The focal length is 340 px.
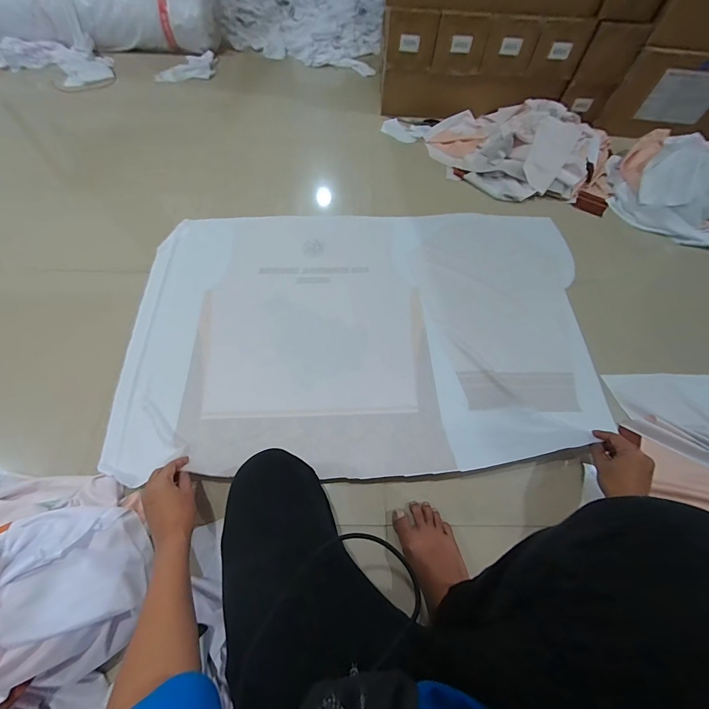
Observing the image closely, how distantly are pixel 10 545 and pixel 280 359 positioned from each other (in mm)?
538

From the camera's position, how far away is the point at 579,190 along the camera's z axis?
102.9cm

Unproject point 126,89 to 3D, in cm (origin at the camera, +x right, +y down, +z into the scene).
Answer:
(-96.0, -111.5, 144.0)

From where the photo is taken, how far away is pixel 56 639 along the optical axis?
0.467m

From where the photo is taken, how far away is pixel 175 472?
23.64 inches

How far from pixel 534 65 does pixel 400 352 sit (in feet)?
3.295

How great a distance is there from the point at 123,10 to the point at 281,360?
1528 mm

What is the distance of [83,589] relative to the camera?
0.515m

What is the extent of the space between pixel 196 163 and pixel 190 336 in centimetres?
128.9

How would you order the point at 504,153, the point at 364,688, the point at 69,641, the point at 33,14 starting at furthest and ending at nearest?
the point at 33,14 → the point at 504,153 → the point at 69,641 → the point at 364,688

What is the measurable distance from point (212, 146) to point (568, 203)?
1.533 metres

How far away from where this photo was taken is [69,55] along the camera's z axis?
4.391ft

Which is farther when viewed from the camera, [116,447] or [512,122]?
[512,122]

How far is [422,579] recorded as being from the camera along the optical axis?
22.58 inches

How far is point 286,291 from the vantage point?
88.2 centimetres

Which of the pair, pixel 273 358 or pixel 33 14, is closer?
pixel 273 358

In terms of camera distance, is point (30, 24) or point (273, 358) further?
point (30, 24)

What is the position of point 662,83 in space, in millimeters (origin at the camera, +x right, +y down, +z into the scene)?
(887, -782, 985)

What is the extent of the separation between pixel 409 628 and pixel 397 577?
251 mm

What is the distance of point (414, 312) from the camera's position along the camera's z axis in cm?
84.6

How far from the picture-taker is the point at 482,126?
3.652 ft

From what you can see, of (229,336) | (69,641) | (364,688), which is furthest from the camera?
(229,336)

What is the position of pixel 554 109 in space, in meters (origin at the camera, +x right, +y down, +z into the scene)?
(0.646, -0.790, 1.103)
